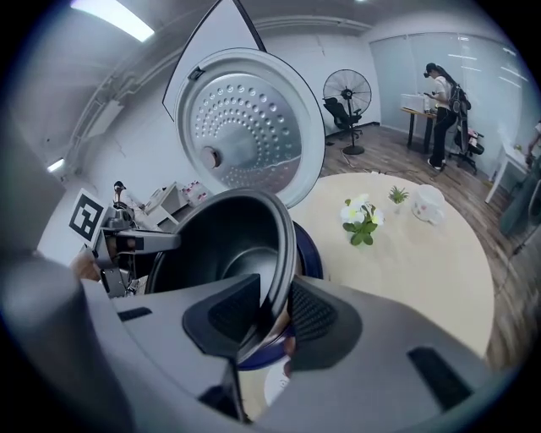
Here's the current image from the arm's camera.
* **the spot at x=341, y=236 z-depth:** 39.2 centimetres.
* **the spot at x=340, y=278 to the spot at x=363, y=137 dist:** 336.3 centimetres.
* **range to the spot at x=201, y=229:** 17.5 centimetres.
